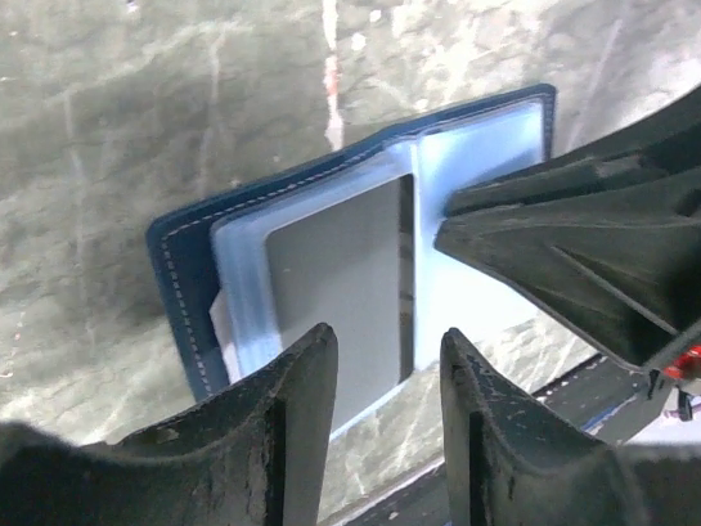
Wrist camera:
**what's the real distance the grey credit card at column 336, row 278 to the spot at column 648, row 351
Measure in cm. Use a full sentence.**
Between the grey credit card at column 336, row 278 and the spot at column 648, row 351, the distance is 10.2 centimetres.

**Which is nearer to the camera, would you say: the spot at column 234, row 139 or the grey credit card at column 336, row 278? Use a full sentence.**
Of the spot at column 234, row 139 and the grey credit card at column 336, row 278, the camera is closer to the spot at column 234, row 139.

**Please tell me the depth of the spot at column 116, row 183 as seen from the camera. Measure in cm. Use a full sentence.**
The image puts the spot at column 116, row 183 at a depth of 13.8 centimetres.

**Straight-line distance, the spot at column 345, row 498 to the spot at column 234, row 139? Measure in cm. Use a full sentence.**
In the real scene, the spot at column 345, row 498 and the spot at column 234, row 139 are separated by 17.0 centimetres, point to point.

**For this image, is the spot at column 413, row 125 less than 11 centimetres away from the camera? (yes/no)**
No

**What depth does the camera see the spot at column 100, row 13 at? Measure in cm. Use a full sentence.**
The camera's distance to the spot at column 100, row 13 comes out to 12.2 centimetres.

